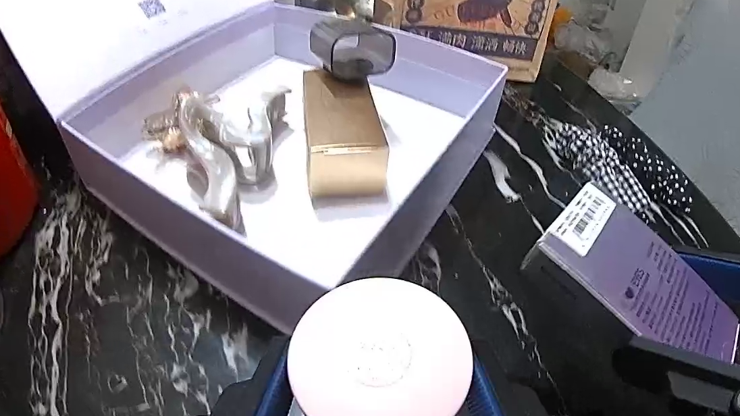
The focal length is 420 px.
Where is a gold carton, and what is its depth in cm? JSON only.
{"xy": [344, 135], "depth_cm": 22.5}
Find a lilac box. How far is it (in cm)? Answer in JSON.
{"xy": [108, 16], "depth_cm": 22.7}
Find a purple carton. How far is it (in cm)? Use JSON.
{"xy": [596, 242], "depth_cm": 12.6}
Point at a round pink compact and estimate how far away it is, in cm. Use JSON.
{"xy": [378, 357], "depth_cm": 10.5}
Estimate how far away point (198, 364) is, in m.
0.179
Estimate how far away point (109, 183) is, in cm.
20.7
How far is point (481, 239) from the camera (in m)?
0.240
